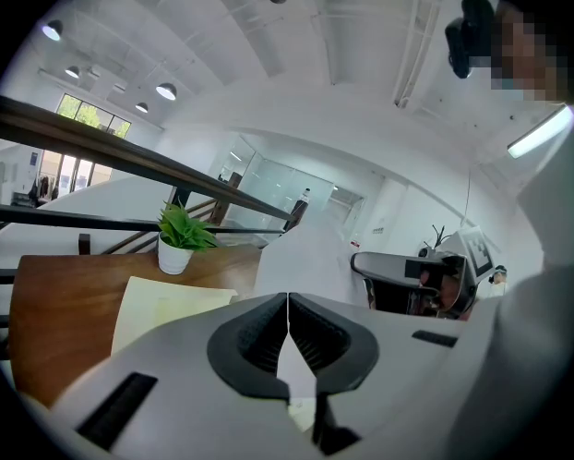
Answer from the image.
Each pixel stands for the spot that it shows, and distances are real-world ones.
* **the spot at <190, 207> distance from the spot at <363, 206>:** 12.3 feet
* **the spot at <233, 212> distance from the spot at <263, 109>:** 9.7 feet
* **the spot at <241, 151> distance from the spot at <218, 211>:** 7.4 feet
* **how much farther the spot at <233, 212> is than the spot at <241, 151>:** 1.9 feet
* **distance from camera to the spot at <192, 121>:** 9.3 feet
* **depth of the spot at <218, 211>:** 8.2 feet
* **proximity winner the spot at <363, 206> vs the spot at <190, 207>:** the spot at <190, 207>
